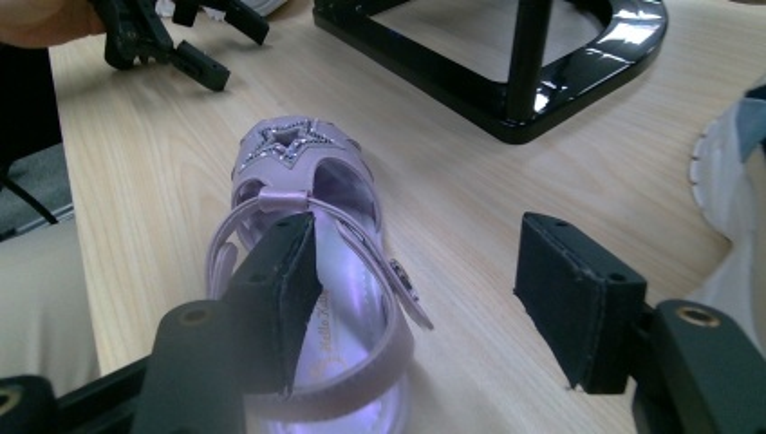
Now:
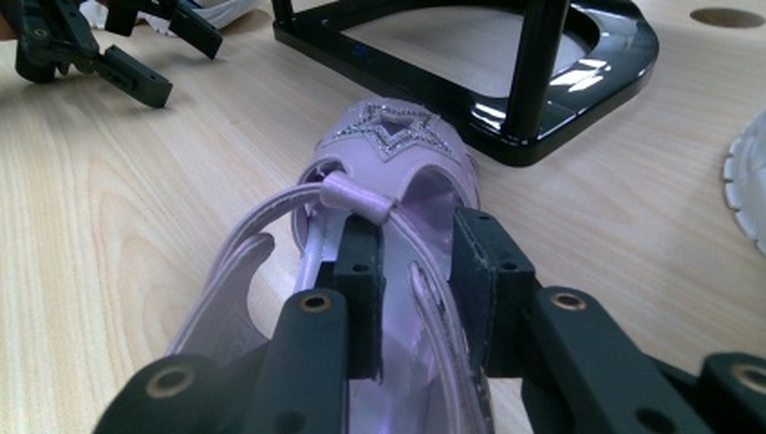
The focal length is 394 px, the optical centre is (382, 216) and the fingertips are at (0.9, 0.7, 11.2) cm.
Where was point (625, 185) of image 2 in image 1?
[605, 161]
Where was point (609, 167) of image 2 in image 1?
[594, 145]
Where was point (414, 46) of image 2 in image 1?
[438, 29]
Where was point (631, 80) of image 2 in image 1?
[628, 66]
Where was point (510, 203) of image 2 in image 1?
[502, 175]
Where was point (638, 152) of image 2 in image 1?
[623, 132]
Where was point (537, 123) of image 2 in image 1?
[530, 108]
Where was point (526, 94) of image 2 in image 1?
[520, 84]
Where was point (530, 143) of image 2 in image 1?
[526, 124]
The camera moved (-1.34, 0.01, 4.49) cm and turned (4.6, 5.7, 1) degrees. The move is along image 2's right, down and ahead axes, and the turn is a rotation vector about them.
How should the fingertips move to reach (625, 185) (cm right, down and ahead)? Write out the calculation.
In image 1: (605, 161)
Lens distortion: small
Corrected for the turn = (605, 161) rotated by (-4.6, -5.7, -1) degrees = (554, 192)
Shift in x = 554 − 625 = -71 px
Pixels from centre = 554 − 382 = 172 px
Depth = (focal length × move right − pixels from centre × move ahead) / shift = (394 × (-1.34) − 172 × 4.49) / (-71) = (-527.96 − 772.28) / (-71) = -1300.24 / (-71) = 18.3 cm
Right of the camera = (x − centre x) × depth / focal length = (625 − 382) × 18.3 / 394 = 11.3 cm
Down from the camera = (y − centre y) × depth / focal length = (185 − 216) × 18.3 / 394 = -1.4 cm
Offset = (right, down, depth) − fingertips = (11.3, -1.4, 18.3) − (0.9, 0.7, 11.2) = (10.4, -2.1, 7.1) cm
Would the fingertips close on that exact spot? no
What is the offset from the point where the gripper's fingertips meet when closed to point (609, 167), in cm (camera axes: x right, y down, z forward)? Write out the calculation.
In image 1: (594, 145)
Lens distortion: small
Corrected for the turn = (594, 145) rotated by (-4.6, -5.7, -1) degrees = (543, 177)
Shift in x = 543 − 609 = -66 px
Pixels from centre = 543 − 382 = 161 px
Depth = (focal length × move right − pixels from centre × move ahead) / shift = (394 × (-1.34) − 161 × 4.49) / (-66) = (-527.96 − 722.89) / (-66) = -1250.85 / (-66) = 19.0 cm
Right of the camera = (x − centre x) × depth / focal length = (609 − 382) × 19.0 / 394 = 10.9 cm
Down from the camera = (y − centre y) × depth / focal length = (167 − 216) × 19.0 / 394 = -2.4 cm
Offset = (right, down, depth) − fingertips = (10.9, -2.4, 19.0) − (0.9, 0.7, 11.2) = (10.0, -3.1, 7.8) cm
Would the fingertips close on that exact spot? no
